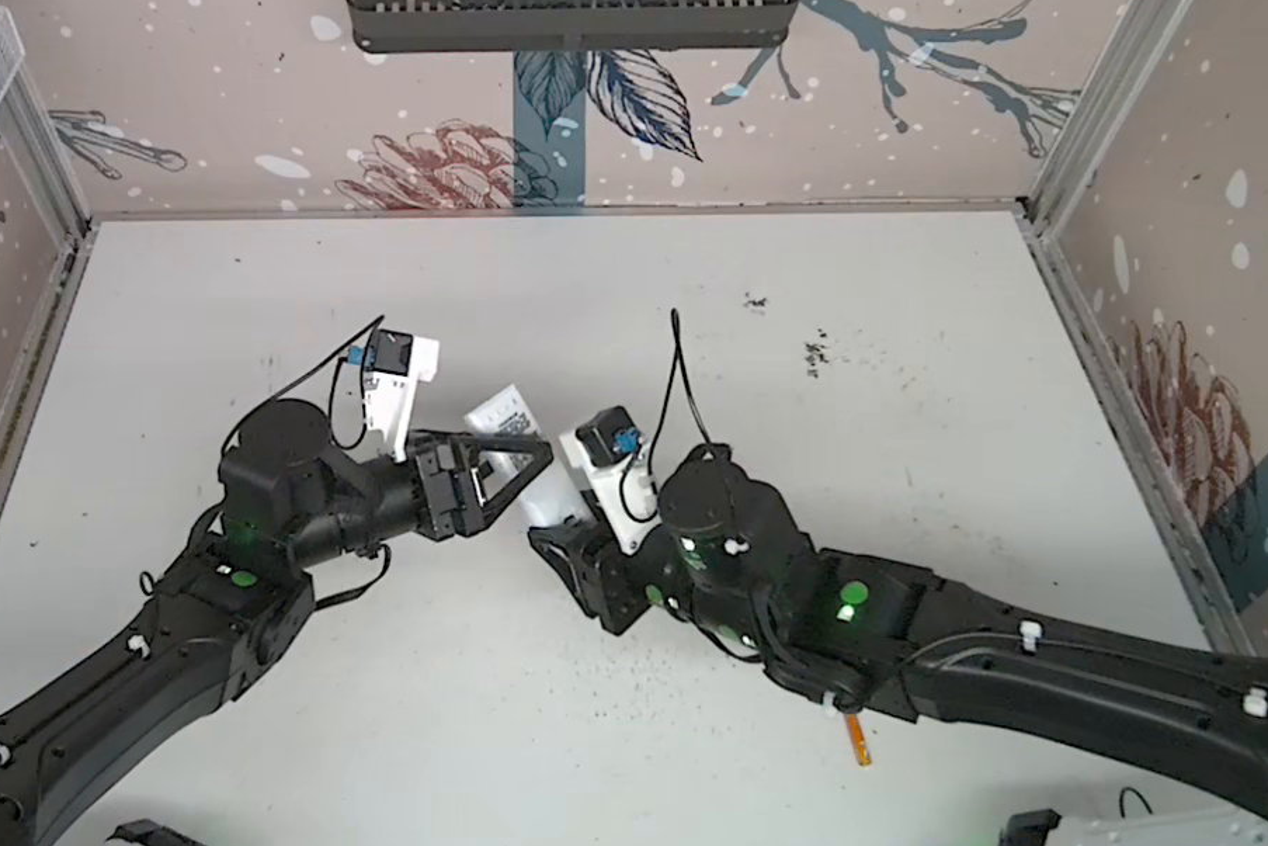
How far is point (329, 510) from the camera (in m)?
0.684
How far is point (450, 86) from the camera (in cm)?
117.7
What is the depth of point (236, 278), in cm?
121.7
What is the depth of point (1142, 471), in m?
1.050
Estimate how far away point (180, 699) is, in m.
0.565
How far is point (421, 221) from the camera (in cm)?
128.2
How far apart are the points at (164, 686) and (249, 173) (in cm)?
81.5
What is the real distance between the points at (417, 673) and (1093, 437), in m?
0.720
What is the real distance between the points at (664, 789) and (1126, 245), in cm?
78.0
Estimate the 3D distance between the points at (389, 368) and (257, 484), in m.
0.145
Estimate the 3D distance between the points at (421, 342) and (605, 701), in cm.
36.9
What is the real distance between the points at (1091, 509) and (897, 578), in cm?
52.4
